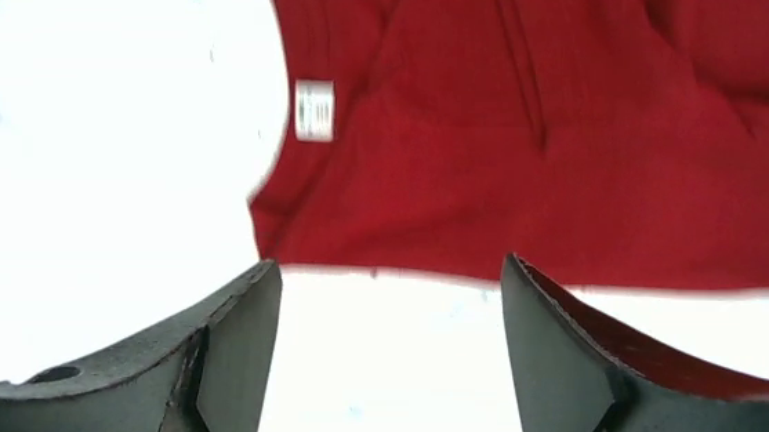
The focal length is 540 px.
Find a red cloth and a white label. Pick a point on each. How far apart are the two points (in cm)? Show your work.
Red cloth: at (575, 60), depth ≈ 28.5 cm
White label: at (314, 97), depth ≈ 30.5 cm
Difference in the image plane ≈ 14.2 cm
Depth difference = 30.5 - 28.5 = 2.0 cm
Distance = √(difference in the image plane² + depth difference²) = √(14.2² + 2.0²) = 14.3 cm
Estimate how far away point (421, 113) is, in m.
0.301
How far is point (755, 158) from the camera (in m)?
0.297
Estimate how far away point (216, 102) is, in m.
0.311
